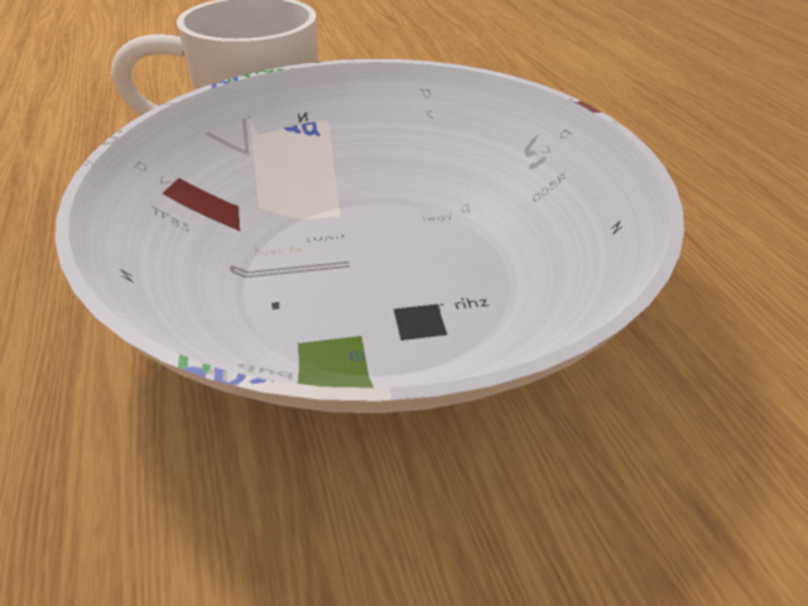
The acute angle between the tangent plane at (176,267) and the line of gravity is 49 deg.
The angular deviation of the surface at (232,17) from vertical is 1 deg.
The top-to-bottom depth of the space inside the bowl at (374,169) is 0.052 meters.
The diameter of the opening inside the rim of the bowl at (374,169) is 0.215 meters.
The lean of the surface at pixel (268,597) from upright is 90 deg.
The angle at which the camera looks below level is 42 deg.
